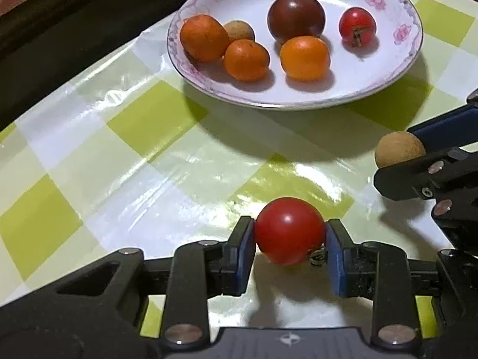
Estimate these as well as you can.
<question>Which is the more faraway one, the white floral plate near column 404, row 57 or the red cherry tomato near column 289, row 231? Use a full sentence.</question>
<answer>Between the white floral plate near column 404, row 57 and the red cherry tomato near column 289, row 231, the one lying at greater depth is the white floral plate.</answer>
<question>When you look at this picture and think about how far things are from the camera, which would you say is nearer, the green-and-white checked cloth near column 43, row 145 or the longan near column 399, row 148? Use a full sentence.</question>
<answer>Of the green-and-white checked cloth near column 43, row 145 and the longan near column 399, row 148, the camera is closer to the longan.</answer>
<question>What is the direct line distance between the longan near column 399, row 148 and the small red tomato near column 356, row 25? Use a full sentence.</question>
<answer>From the longan near column 399, row 148 to the small red tomato near column 356, row 25 it is 11.8 centimetres.</answer>
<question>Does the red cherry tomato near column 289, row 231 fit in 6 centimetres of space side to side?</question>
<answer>Yes</answer>
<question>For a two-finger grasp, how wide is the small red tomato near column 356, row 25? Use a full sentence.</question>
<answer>The small red tomato near column 356, row 25 measures 2.8 centimetres across.</answer>
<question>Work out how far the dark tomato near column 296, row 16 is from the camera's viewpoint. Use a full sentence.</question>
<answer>Relative to the camera, the dark tomato near column 296, row 16 sits at a depth of 24.1 centimetres.</answer>
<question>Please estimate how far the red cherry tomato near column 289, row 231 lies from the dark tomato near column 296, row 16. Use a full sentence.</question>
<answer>distance from the red cherry tomato near column 289, row 231 to the dark tomato near column 296, row 16 is roughly 16.0 centimetres</answer>
